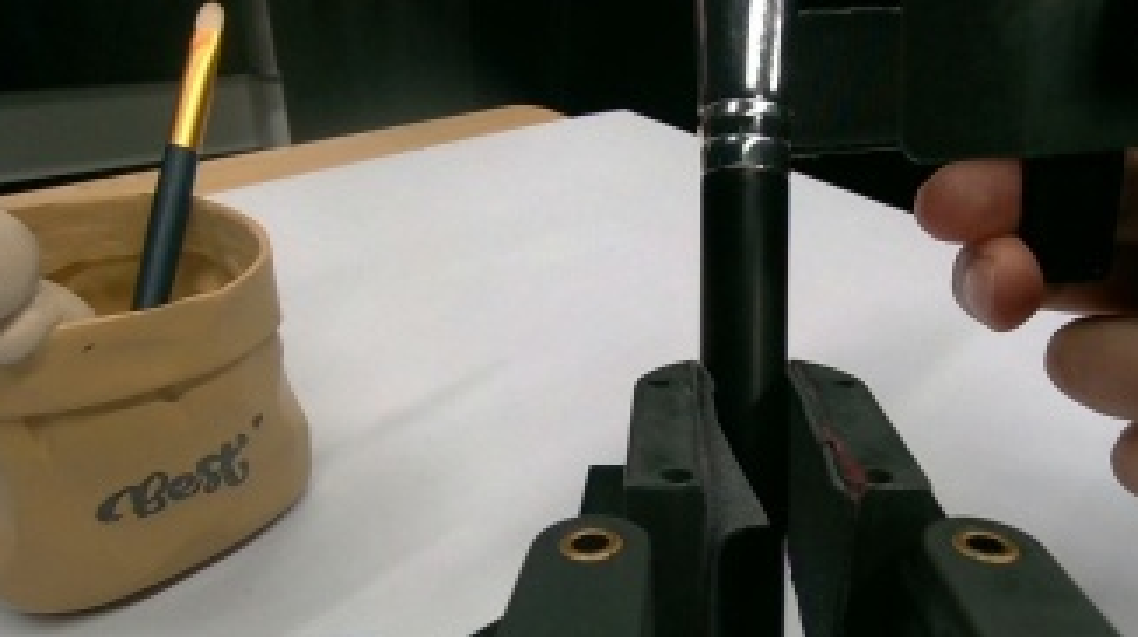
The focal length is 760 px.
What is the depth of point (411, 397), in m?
0.268
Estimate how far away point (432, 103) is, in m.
2.210
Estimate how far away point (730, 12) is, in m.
0.086
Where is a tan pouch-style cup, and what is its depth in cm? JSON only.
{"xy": [120, 456], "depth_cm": 16.4}
